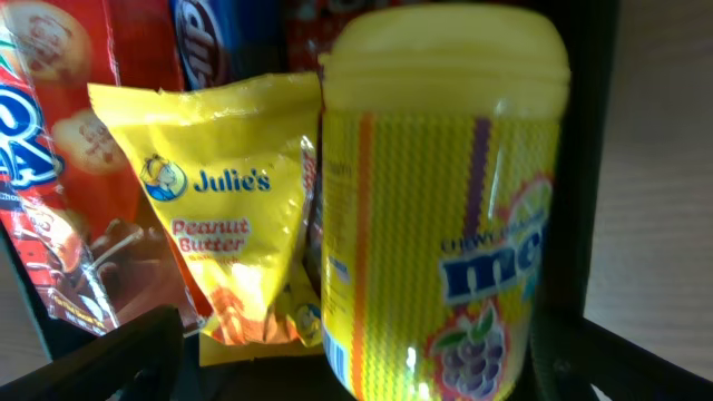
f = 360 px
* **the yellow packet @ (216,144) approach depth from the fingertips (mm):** 29
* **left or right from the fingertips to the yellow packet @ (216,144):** left
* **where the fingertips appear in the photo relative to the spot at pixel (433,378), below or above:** above
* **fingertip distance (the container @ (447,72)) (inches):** 3
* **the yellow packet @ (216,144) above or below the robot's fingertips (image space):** above
